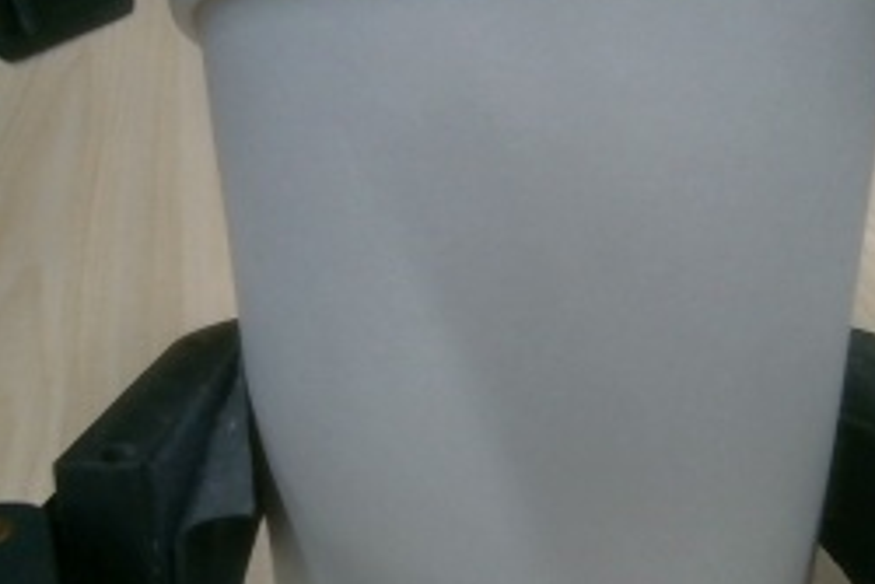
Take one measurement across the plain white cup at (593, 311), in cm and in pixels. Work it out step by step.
Physical size ≈ 4.7 cm
Endpoints: (243, 311), (848, 311)
Apparent size = 848 - 243 = 605 px
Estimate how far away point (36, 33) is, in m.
0.077
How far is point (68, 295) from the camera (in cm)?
21.9
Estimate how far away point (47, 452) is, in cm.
18.0
